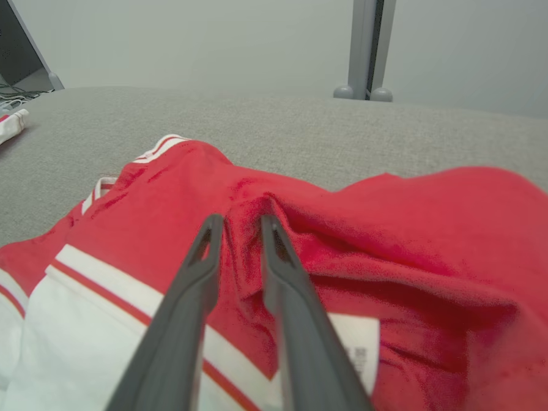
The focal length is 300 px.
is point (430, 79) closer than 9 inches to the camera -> No.
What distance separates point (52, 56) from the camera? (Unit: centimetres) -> 89.2 centimetres.
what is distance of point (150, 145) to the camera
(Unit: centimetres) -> 26.8 centimetres.
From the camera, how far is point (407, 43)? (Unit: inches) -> 20.3 inches.
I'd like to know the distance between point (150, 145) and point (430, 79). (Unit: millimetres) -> 501 millimetres.
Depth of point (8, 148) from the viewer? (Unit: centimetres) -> 30.7 centimetres.
